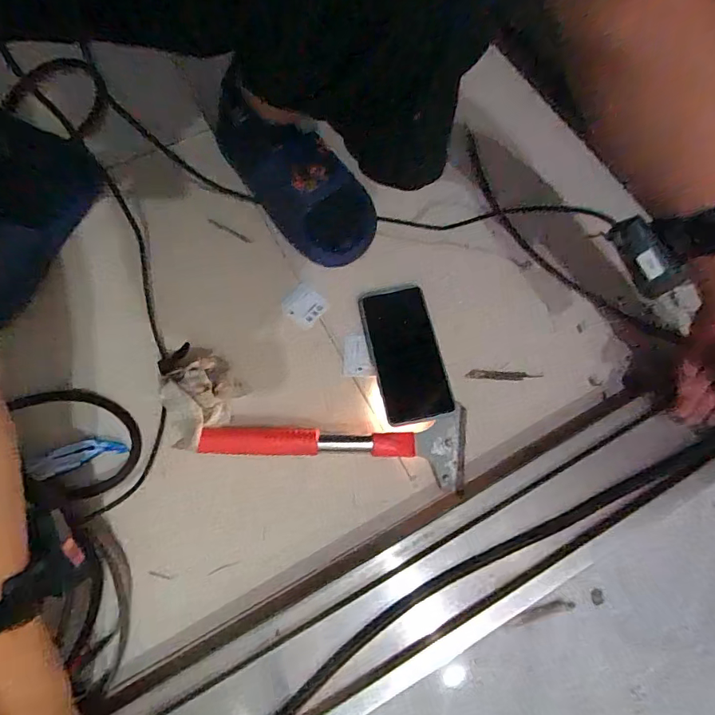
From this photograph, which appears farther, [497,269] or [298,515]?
[497,269]

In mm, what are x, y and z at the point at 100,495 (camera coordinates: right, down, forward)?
(-273, 147, 487)

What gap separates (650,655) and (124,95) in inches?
36.12

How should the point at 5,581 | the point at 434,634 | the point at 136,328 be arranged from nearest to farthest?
1. the point at 5,581
2. the point at 434,634
3. the point at 136,328

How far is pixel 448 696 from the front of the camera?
42.0 cm

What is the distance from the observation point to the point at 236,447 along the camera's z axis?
19.28 inches

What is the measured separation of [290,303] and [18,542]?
361 mm

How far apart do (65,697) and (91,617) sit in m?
0.095

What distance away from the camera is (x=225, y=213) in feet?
2.070

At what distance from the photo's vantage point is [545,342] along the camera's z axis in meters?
0.572

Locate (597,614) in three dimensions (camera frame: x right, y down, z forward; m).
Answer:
(0.234, 0.251, 0.446)

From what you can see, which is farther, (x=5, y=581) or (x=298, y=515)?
(x=298, y=515)

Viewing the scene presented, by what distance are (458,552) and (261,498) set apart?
0.212 m

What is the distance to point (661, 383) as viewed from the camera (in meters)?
0.489

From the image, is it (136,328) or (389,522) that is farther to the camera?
(136,328)

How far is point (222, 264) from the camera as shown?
633 mm

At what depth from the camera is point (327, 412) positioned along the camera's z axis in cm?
53.3

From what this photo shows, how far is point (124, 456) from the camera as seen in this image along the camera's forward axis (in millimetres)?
512

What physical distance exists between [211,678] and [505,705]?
26.7 centimetres

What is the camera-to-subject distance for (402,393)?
525 mm

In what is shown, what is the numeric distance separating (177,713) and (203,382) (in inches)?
11.76

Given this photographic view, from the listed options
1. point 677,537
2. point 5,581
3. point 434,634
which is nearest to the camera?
point 5,581

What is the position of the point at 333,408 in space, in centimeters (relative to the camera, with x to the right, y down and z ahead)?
(-2.7, 6.0, 53.4)
